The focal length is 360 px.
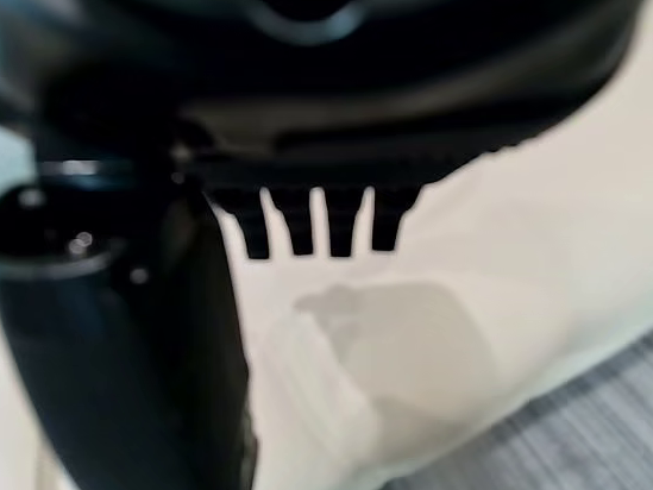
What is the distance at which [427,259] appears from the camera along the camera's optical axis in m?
0.226

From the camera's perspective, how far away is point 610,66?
6.0 cm

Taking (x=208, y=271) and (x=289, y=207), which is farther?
(x=289, y=207)

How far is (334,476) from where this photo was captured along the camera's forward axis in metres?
0.232

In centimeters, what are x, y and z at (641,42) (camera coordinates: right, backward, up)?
(22.4, -25.0, 14.4)

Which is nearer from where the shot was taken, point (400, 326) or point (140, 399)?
point (140, 399)

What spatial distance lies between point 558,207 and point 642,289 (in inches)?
3.31

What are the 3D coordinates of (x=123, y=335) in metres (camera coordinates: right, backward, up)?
(-0.036, -0.064, -0.016)

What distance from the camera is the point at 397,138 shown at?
64 millimetres

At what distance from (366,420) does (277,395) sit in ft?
0.188

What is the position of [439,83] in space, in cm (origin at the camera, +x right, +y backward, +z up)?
(1.7, -5.6, 2.5)

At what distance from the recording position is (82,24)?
4.8 cm

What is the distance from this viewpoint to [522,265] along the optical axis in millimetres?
209

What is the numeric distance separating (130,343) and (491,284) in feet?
0.648

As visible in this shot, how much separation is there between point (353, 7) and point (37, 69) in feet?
0.148

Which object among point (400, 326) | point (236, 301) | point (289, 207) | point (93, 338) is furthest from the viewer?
point (400, 326)

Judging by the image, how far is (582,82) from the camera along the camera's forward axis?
60 mm

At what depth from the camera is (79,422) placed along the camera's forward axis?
0.230 feet

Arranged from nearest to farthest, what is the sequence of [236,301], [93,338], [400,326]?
1. [93,338]
2. [236,301]
3. [400,326]

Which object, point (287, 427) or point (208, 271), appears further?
point (287, 427)

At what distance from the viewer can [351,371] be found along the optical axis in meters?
0.214

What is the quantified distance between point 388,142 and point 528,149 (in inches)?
8.57
